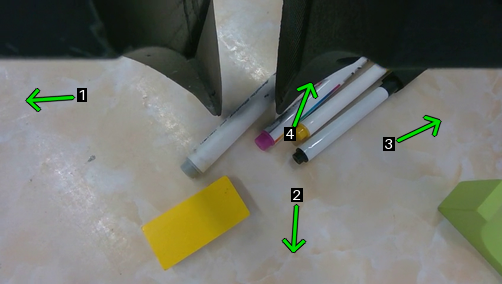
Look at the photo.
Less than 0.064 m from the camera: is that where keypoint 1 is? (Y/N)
N
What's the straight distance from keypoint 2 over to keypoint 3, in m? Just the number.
0.126
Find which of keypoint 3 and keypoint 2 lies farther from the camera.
keypoint 3
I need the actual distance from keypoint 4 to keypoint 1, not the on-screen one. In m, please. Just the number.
0.159
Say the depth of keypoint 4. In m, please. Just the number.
0.100
